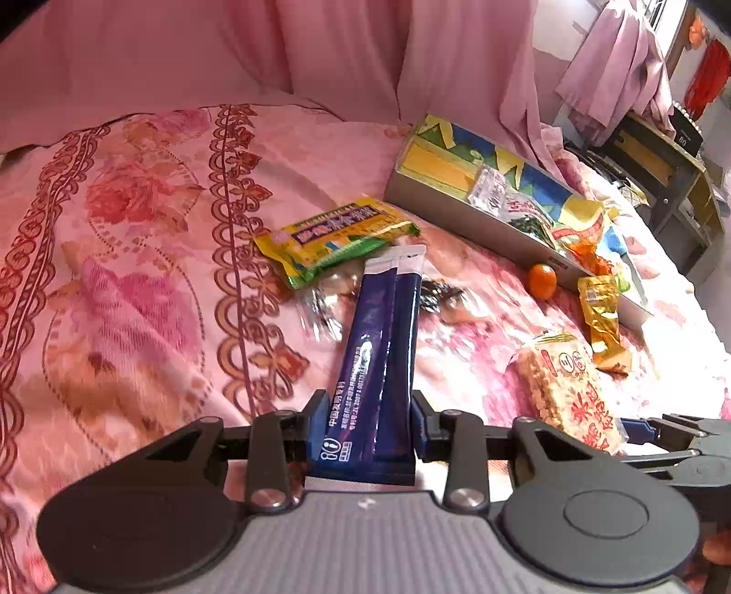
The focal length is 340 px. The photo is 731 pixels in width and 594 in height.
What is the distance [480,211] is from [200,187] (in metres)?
0.24

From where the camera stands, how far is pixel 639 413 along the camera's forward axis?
0.25m

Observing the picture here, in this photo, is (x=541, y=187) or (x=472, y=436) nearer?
(x=472, y=436)

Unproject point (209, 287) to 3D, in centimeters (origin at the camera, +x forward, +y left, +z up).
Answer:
(18.3, 9.3, 1.8)

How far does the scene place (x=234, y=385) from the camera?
156 millimetres

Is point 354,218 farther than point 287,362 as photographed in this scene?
Yes

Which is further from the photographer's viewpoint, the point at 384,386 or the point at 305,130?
the point at 305,130

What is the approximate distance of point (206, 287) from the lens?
0.18 metres

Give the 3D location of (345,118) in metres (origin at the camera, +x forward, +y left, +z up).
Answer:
(0.455, 0.035, 0.305)

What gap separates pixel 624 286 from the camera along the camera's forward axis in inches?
12.33

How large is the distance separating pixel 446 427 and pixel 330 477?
49 millimetres

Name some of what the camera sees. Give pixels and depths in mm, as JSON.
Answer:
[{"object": "bed", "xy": [137, 274], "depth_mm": 169}, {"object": "green-yellow packet", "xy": [336, 235], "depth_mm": 230}]

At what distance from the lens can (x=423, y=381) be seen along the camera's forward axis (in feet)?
0.62

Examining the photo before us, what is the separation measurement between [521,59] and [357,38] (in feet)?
1.02

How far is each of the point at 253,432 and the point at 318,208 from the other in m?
0.21

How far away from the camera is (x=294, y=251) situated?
0.22 metres

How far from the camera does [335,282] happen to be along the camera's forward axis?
0.22 metres

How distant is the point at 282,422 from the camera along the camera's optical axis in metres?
0.10
